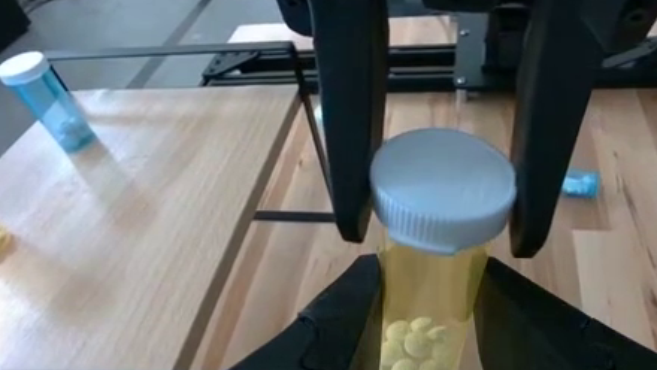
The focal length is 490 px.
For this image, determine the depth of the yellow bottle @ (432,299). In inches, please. 3.7 in
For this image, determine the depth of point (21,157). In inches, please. 13.9 in
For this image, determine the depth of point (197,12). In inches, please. 114.0 in
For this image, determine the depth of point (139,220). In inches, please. 11.1 in
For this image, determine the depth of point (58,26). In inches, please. 122.8 in
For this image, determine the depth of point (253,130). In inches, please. 12.7 in
